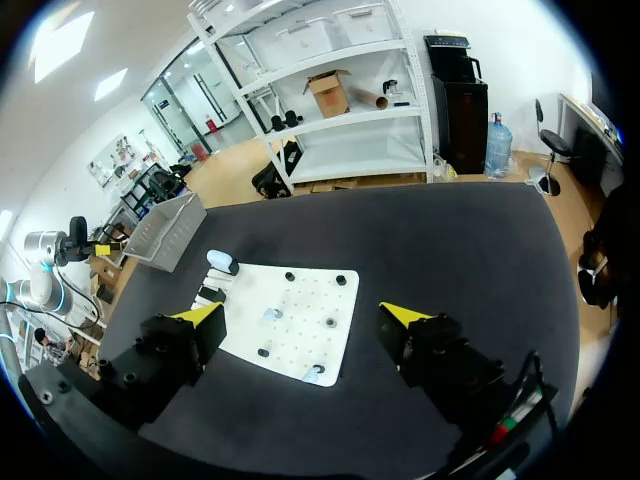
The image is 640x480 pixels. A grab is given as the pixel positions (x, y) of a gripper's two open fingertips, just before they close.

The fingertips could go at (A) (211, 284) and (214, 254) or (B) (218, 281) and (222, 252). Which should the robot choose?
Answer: B

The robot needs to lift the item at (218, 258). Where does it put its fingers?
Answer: [[219, 280], [233, 251]]

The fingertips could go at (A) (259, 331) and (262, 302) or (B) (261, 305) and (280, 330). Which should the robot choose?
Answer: B

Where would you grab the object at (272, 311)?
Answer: [[272, 329], [276, 299]]

